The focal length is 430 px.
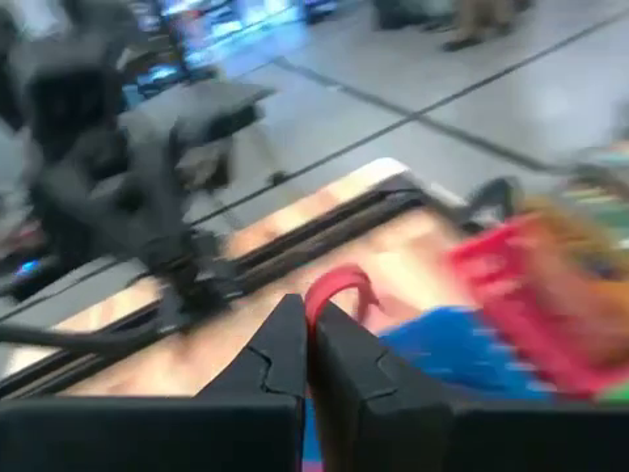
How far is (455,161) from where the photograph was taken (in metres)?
2.312

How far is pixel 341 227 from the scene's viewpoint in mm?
658

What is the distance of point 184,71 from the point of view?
1.326 m

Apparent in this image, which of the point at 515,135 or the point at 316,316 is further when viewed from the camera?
the point at 515,135

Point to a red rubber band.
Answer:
(337, 286)

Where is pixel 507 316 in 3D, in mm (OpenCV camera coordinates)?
(98, 41, 228)

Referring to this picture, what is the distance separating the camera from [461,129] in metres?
2.567

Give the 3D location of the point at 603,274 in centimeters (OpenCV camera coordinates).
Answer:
(13.3, 1.8, 21.1)

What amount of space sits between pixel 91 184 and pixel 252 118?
2.525 ft

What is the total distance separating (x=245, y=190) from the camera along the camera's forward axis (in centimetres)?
278.1

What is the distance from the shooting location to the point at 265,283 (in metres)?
0.624

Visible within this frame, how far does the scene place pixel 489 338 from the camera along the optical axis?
0.218 meters

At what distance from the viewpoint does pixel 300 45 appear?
207.86 inches

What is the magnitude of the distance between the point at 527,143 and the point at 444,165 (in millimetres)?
396

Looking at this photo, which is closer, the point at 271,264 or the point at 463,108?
the point at 271,264

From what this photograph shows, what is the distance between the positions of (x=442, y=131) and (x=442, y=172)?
1.543 ft

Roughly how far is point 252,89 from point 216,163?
742 millimetres

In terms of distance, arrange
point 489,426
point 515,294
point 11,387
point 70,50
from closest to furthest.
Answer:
point 489,426 → point 70,50 → point 515,294 → point 11,387
